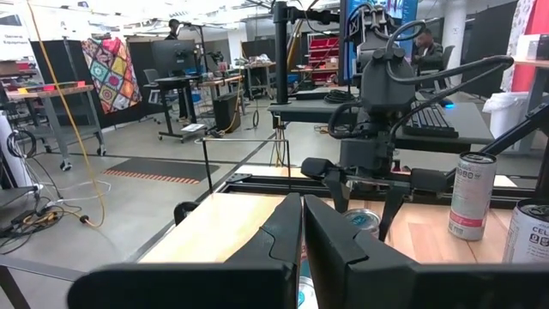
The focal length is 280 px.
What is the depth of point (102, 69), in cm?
509.2
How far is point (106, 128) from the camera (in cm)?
518.7
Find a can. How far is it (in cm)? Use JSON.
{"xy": [475, 171], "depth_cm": 46.1}
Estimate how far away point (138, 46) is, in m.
5.404
